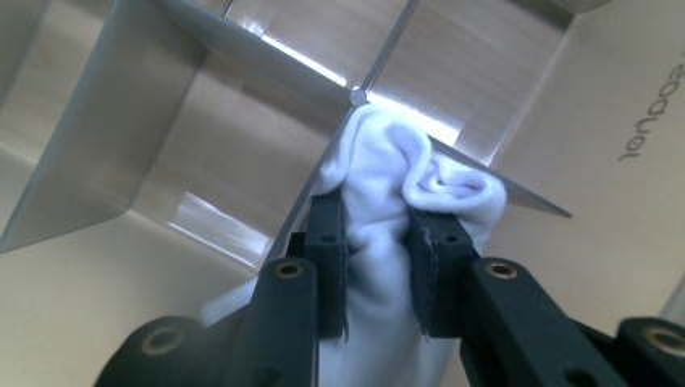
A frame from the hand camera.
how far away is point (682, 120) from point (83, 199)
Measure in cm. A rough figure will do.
15 cm

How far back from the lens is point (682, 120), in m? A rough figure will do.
0.07 m

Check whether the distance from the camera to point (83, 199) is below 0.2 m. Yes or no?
yes

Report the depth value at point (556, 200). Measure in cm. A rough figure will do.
9 cm

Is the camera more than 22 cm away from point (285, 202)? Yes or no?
no

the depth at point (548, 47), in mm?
128 mm

